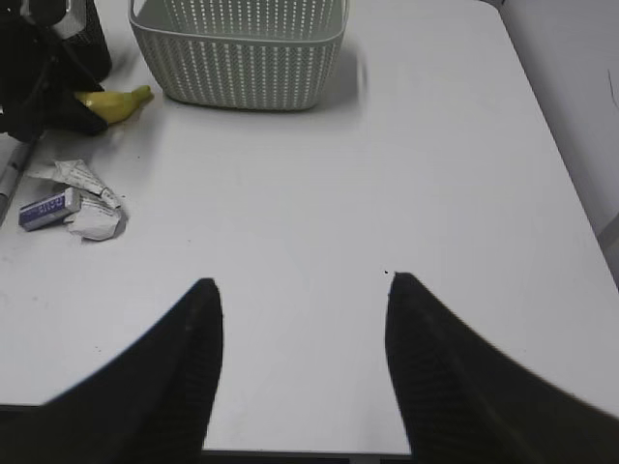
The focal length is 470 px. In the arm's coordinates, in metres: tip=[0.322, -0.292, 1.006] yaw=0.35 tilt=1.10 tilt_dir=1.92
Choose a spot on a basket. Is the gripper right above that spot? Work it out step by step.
Basket: at (243, 58)
Going straight down, the gripper lands: below the picture
Error right in the picture ≈ -0.052 m
Error up in the picture ≈ 0.326 m
Picture right, in the arm's axes = (cos(yaw), sin(yaw)) = (cos(0.35), sin(0.35)) = (0.939, 0.343)
Picture up, in the arm's axes = (-sin(yaw), cos(yaw)) = (-0.343, 0.939)
Move = error right * picture right + error up * picture up = -0.052 * (0.939, 0.343) + 0.326 * (-0.343, 0.939) = (-0.161, 0.288) m
New position = tip + move = (0.322, -0.292) + (-0.161, 0.288) = (0.161, -0.004) m
Length of the move = sqrt((-0.161)^2 + 0.288^2) = 0.330 m
Lined up (within 0.02 m)? 0.330 >= 0.02, so no
